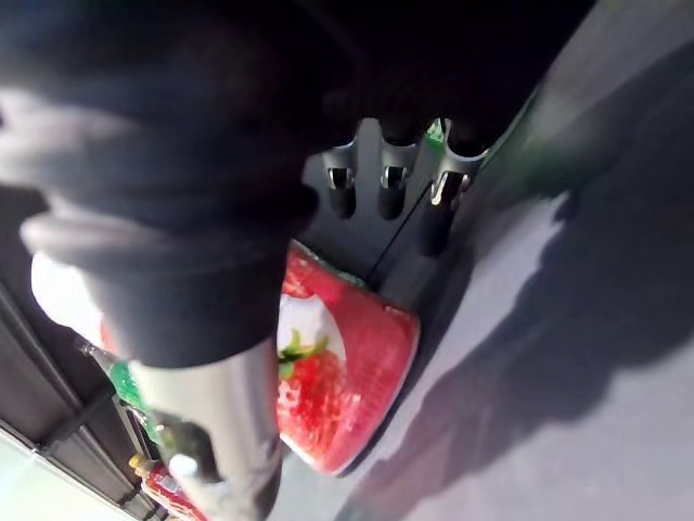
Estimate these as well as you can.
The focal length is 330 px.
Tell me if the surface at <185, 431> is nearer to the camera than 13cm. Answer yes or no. yes
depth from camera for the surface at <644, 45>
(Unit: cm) The surface at <644, 45> sits about 9.6cm away.
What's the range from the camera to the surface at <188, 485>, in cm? Looks like 7.8cm.
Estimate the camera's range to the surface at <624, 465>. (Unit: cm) 4.7cm.
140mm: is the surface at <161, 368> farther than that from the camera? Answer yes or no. no
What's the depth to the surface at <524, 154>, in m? The camera is 0.148m from the surface at <524, 154>.
